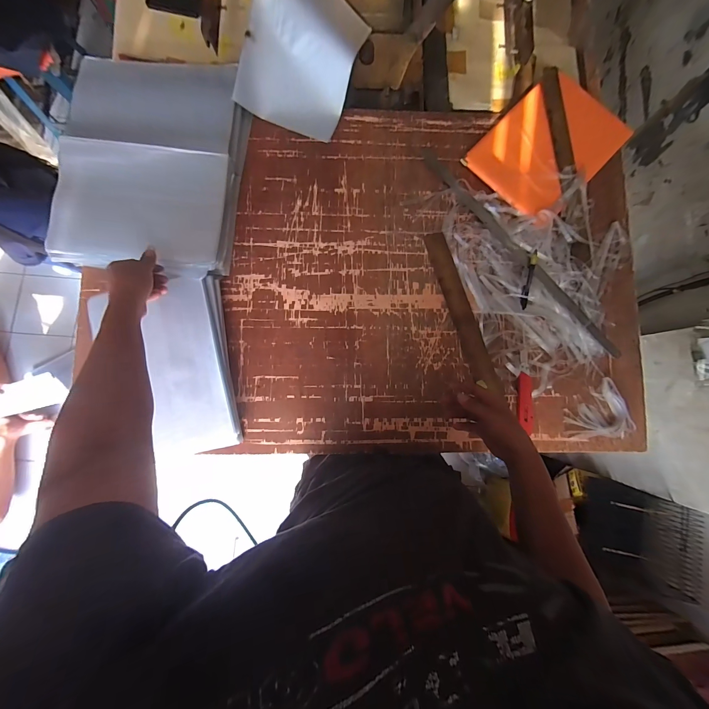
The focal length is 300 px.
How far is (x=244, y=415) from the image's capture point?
2.043 feet

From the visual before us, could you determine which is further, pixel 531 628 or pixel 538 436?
pixel 538 436

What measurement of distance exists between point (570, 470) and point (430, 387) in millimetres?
761

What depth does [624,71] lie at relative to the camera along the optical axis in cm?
124.8

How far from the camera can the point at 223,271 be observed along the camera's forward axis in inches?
25.15

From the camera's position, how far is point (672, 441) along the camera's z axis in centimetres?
80.2

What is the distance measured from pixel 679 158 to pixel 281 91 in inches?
51.28

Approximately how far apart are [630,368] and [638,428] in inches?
5.17

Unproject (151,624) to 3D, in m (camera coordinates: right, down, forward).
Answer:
(-0.122, 0.162, 0.179)

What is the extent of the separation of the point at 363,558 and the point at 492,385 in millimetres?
498

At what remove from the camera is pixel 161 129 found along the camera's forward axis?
66.0cm

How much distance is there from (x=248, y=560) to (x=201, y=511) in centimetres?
36.9

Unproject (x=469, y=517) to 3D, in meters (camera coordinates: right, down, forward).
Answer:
(0.124, 0.175, 0.321)

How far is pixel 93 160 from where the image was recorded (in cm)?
57.9

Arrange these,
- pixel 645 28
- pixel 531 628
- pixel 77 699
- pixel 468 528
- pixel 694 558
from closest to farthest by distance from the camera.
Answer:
pixel 77 699 < pixel 531 628 < pixel 468 528 < pixel 694 558 < pixel 645 28

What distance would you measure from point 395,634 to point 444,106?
0.972 metres

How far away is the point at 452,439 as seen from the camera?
2.081 ft

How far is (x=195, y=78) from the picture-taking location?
613mm

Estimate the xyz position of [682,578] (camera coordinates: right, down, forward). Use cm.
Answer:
(88.9, 60.7, 81.1)

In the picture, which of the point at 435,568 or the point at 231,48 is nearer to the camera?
the point at 435,568

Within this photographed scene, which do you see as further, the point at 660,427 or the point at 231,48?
the point at 660,427

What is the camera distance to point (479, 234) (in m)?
0.649

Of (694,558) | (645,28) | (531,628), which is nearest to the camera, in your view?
(531,628)
